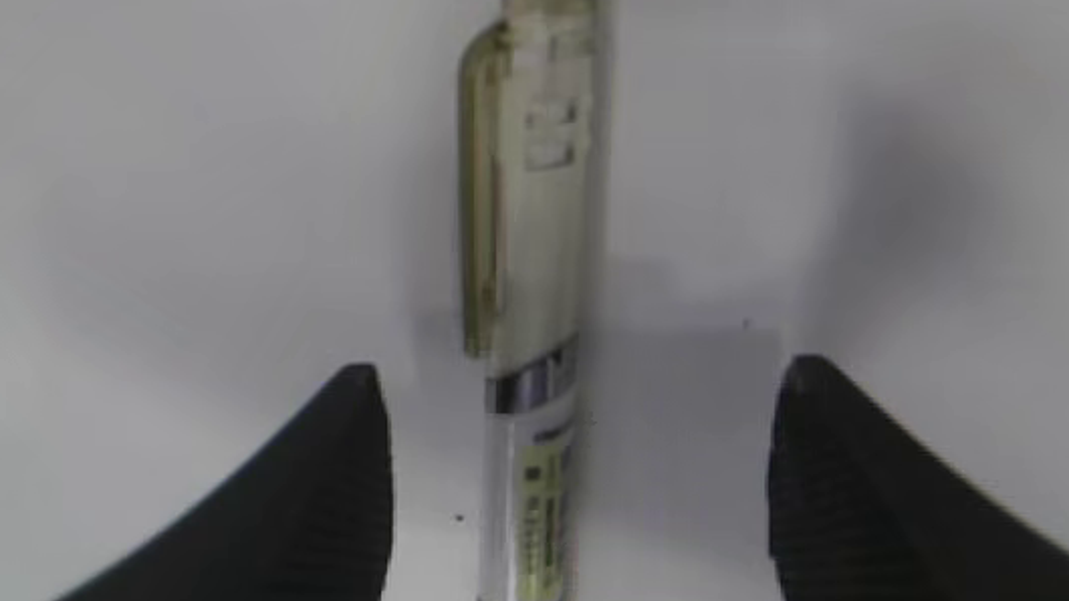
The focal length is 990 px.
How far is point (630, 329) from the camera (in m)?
0.127
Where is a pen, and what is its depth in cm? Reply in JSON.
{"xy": [527, 67], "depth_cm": 10.8}
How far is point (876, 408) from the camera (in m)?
0.103
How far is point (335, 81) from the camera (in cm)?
11.9
